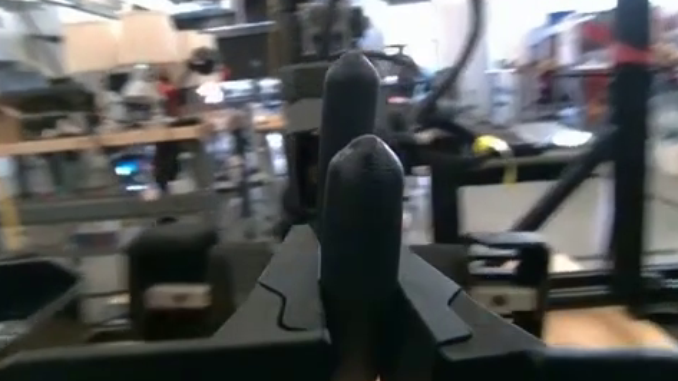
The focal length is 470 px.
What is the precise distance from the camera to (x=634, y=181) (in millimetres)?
586

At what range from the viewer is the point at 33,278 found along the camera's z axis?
29.0cm

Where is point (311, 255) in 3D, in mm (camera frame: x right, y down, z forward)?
(-5, 12, 89)

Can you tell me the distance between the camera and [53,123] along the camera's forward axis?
2008 millimetres

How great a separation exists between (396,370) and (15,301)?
0.994 feet

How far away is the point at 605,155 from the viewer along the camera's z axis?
58.3 cm

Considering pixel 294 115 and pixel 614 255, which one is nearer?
pixel 294 115

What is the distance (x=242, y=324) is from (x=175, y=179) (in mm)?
2131

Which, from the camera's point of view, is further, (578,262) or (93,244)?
(93,244)

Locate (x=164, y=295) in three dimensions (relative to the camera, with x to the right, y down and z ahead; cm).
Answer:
(-8.0, 4.8, 21.0)

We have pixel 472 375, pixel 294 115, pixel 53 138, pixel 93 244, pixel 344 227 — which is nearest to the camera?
pixel 472 375

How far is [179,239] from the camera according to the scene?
0.681ft

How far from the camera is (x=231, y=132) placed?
7.398ft

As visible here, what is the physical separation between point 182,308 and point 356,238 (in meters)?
0.157

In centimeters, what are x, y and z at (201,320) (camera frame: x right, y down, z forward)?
(-6.2, 5.8, 20.9)

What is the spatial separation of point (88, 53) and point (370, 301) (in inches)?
84.38

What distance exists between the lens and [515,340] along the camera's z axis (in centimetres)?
6.2

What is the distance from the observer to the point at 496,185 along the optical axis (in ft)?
3.694

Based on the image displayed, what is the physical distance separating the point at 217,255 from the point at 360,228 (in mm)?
132

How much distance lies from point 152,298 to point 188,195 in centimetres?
192.6

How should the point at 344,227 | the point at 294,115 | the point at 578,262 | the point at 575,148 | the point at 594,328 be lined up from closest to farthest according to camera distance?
the point at 344,227, the point at 294,115, the point at 594,328, the point at 578,262, the point at 575,148

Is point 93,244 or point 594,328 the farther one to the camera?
point 93,244

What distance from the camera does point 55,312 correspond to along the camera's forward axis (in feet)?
0.826
